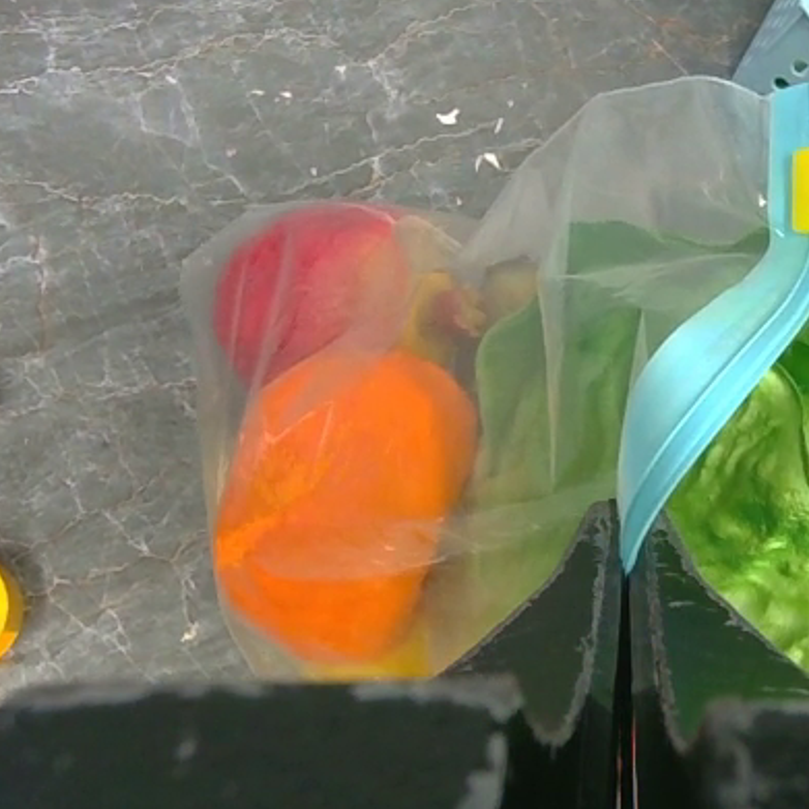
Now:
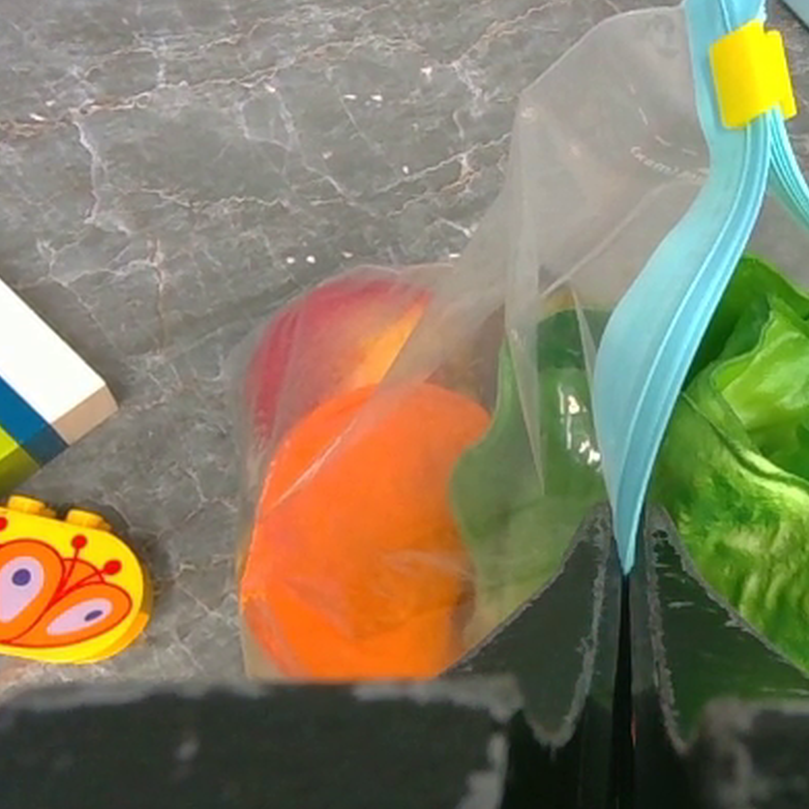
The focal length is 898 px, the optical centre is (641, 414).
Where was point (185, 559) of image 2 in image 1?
[59, 573]
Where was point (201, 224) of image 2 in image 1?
[90, 220]
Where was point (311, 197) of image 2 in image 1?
[211, 196]
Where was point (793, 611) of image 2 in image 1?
hidden
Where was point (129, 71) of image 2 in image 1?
[14, 53]
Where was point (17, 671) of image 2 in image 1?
out of view
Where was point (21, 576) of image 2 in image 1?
out of view
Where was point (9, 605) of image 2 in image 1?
out of view
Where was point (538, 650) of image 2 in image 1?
on the gripper
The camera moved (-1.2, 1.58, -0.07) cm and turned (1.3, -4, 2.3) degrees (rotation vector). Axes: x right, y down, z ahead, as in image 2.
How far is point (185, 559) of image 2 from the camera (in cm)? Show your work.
Same point in image 1: (59, 573)
Lens distortion: small
Without the rotation = (59, 573) rotated by (-1.3, 4, -2.3) degrees = (149, 608)
Parallax in y = 608 − 559 = 49 px
Pixels from centre = 608 − 414 = 194 px
Depth = (focal length × move down − pixels from centre × move ahead) / parallax = (898 × 1.58 − 194 × (-0.07)) / 49 = (1418.84 − (-13.58)) / 49 = 1432.42 / 49 = 29.2 cm
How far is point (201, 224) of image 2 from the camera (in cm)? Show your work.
Same point in image 1: (90, 220)
Lens distortion: small
Without the rotation = (90, 220) rotated by (-1.3, 4, -2.3) degrees = (168, 268)
Parallax in y = 268 − 224 = 44 px
Pixels from centre = 268 − 414 = -146 px
Depth = (focal length × move down − pixels from centre × move ahead) / parallax = (898 × 1.58 − (-146) × (-0.07)) / 44 = (1418.84 − 10.22) / 44 = 1408.62 / 44 = 32.0 cm
